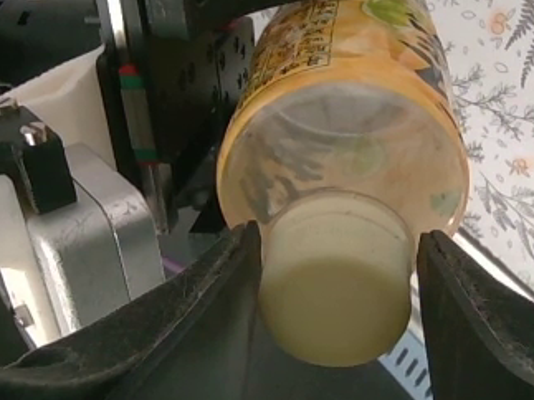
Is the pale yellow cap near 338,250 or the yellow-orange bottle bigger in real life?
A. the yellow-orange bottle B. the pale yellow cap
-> A.
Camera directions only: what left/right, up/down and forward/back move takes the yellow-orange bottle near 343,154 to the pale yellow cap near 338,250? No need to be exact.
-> left 0 cm / down 2 cm / back 3 cm
